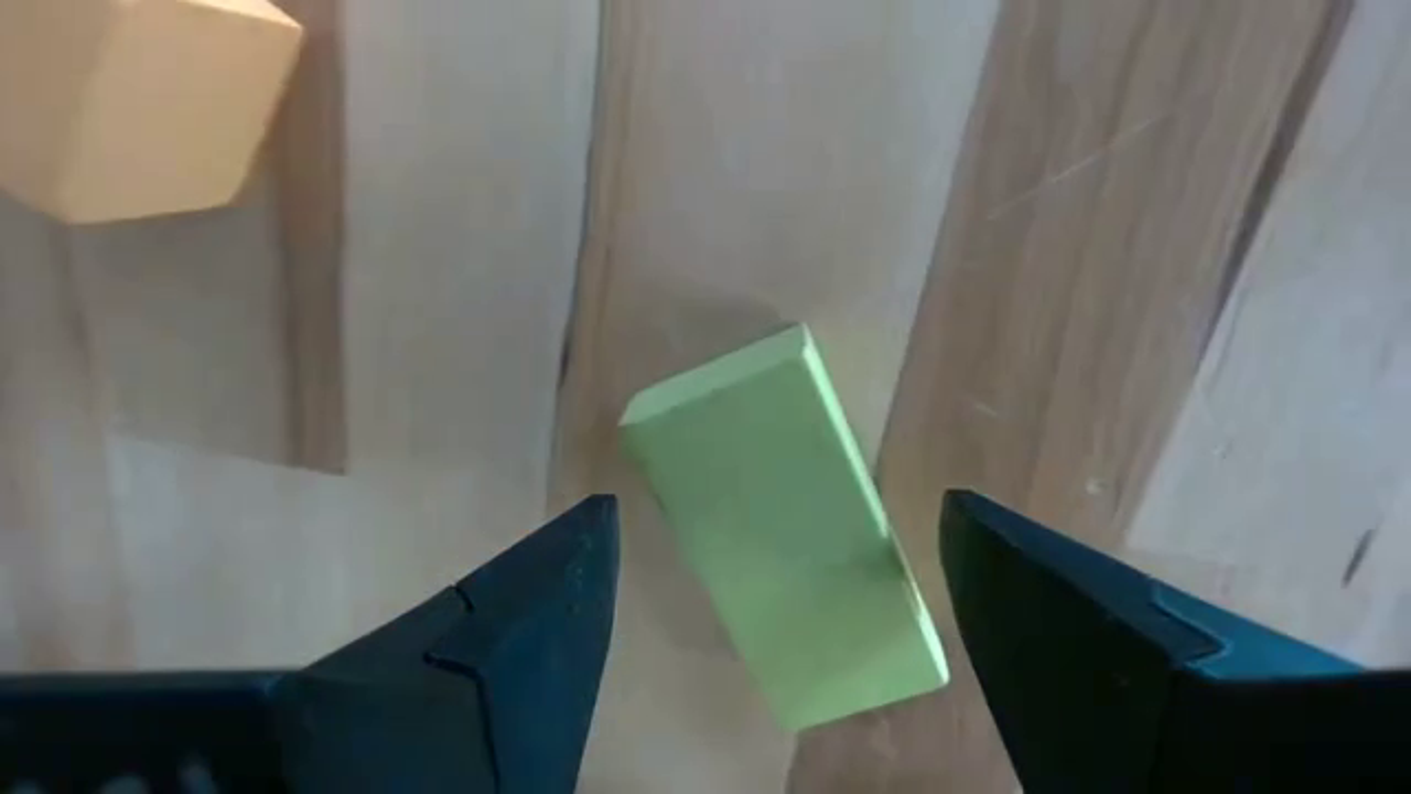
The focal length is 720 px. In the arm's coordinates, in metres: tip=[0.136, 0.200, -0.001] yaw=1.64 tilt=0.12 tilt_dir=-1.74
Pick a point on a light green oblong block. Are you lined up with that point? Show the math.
Light green oblong block: at (785, 530)
Going straight down, the gripper lands at: (787, 520)
Offset right in the image: about 0.000 m
Offset up in the image: about 0.001 m
Image right, in the arm's axes = (cos(yaw), sin(yaw)) = (cos(1.64), sin(1.64)) = (-0.069, 0.998)
Image up, in the arm's axes = (-sin(yaw), cos(yaw)) = (-0.998, -0.069)
Move = offset right * image right + offset up * image up = 0.000 * (-0.069, 0.998) + 0.001 * (-0.998, -0.069) = (-0.001, 0.000) m
New position = tip + move = (0.136, 0.200) + (-0.001, 0.000) = (0.135, 0.200) m
Distance to move = sqrt((-0.001)^2 + 0.000^2) = 0.001 m
Lined up (within 0.02 m)? 0.001 < 0.02, so yes
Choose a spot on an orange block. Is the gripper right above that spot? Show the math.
Orange block: at (144, 100)
Going straight down, the gripper lands at: (787, 520)
Offset right in the image: about -0.078 m
Offset up in the image: about 0.060 m
Image right, in the arm's axes = (cos(yaw), sin(yaw)) = (cos(1.64), sin(1.64)) = (-0.069, 0.998)
Image up, in the arm's axes = (-sin(yaw), cos(yaw)) = (-0.998, -0.069)
Move = offset right * image right + offset up * image up = -0.078 * (-0.069, 0.998) + 0.060 * (-0.998, -0.069) = (-0.054, -0.082) m
New position = tip + move = (0.136, 0.200) + (-0.054, -0.082) = (0.082, 0.118) m
Distance to move = sqrt((-0.054)^2 + (-0.082)^2) = 0.098 m
Lined up (within 0.02 m)? 0.098 >= 0.02, so no
